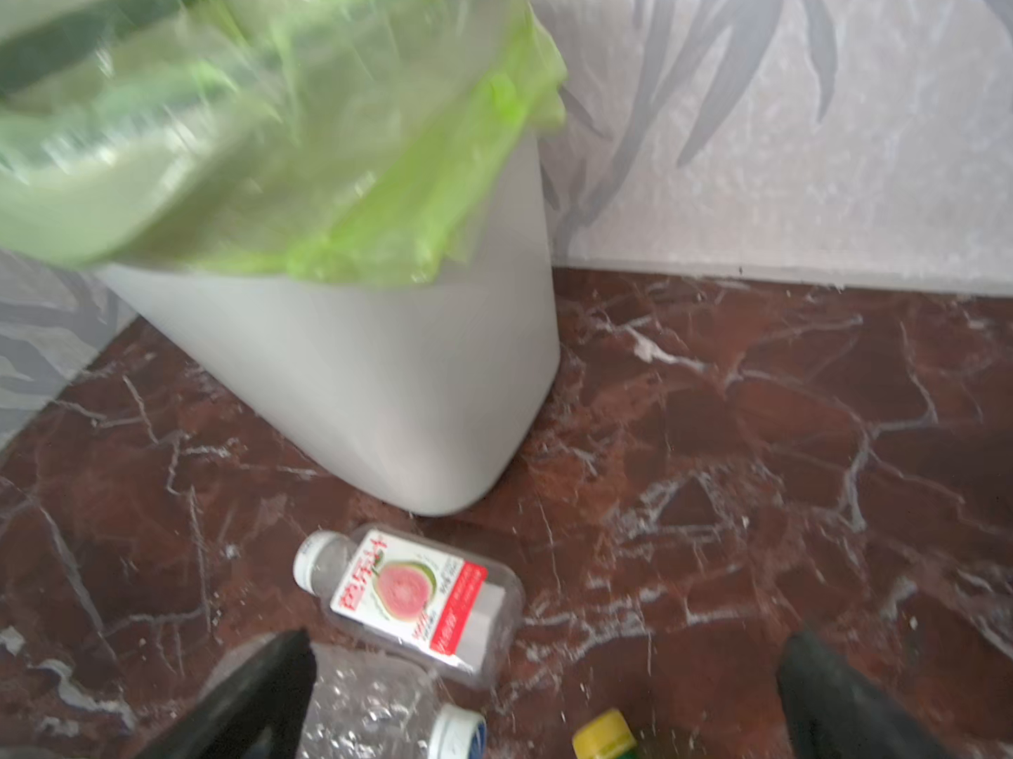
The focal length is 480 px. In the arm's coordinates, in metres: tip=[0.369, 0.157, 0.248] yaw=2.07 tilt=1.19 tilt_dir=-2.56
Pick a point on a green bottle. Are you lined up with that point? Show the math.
Green bottle: pixel (605, 742)
Spot straight below the gripper: (609, 756)
Error right in the image ~ -0.001 m
Error up in the image ~ 0.005 m
Image right, in the arm's axes = (cos(yaw), sin(yaw)) = (cos(2.07), sin(2.07)) = (-0.479, 0.878)
Image up, in the arm's axes = (-sin(yaw), cos(yaw)) = (-0.878, -0.479)
Move = error right * image right + error up * image up = -0.001 * (-0.479, 0.878) + 0.005 * (-0.878, -0.479) = (-0.004, -0.003) m
Target = tip + move = (0.369, 0.157) + (-0.004, -0.003) = (0.365, 0.154) m
Distance to move = sqrt((-0.004)**2 + (-0.003)**2) = 0.005 m
Lined up (within 0.02 m)? 0.005 < 0.02, so yes
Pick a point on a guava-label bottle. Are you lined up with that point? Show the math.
Guava-label bottle: pixel (432, 602)
Spot straight below the gripper: (609, 756)
Error right in the image ~ -0.100 m
Error up in the image ~ 0.074 m
Image right, in the arm's axes = (cos(yaw), sin(yaw)) = (cos(2.07), sin(2.07)) = (-0.479, 0.878)
Image up, in the arm's axes = (-sin(yaw), cos(yaw)) = (-0.878, -0.479)
Move = error right * image right + error up * image up = -0.100 * (-0.479, 0.878) + 0.074 * (-0.878, -0.479) = (-0.017, -0.123) m
Target = tip + move = (0.369, 0.157) + (-0.017, -0.123) = (0.352, 0.034) m
Distance to move = sqrt((-0.017)**2 + (-0.123)**2) = 0.124 m
Lined up (within 0.02 m)? 0.124 >= 0.02, so no
